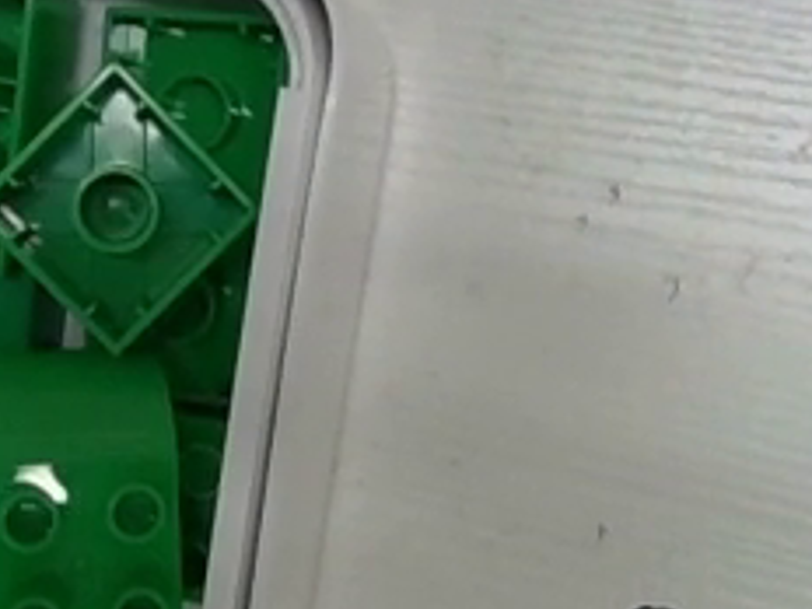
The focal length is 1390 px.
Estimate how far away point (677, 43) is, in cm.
22.8
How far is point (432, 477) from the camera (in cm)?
24.9
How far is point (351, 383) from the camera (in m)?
0.248
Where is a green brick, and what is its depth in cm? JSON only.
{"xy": [110, 204], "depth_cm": 21.4}
